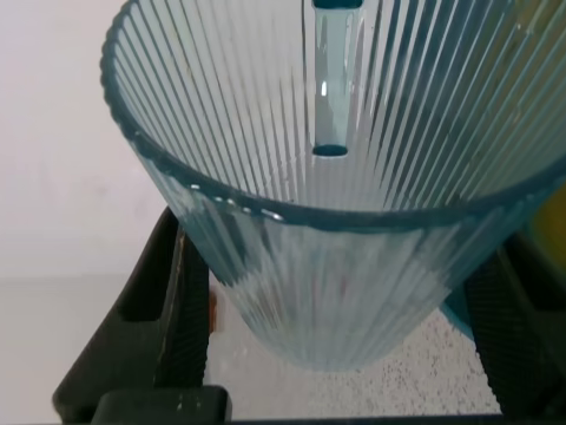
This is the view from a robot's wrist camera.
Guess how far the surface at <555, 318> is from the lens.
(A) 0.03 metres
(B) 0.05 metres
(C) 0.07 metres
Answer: (C)
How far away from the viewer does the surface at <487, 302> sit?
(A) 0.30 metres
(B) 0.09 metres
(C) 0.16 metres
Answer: (B)
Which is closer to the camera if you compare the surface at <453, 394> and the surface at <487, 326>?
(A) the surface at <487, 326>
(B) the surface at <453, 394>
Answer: (A)
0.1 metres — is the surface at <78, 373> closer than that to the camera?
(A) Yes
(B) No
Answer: (A)
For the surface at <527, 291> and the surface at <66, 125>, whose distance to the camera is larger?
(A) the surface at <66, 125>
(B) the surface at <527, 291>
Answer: (A)
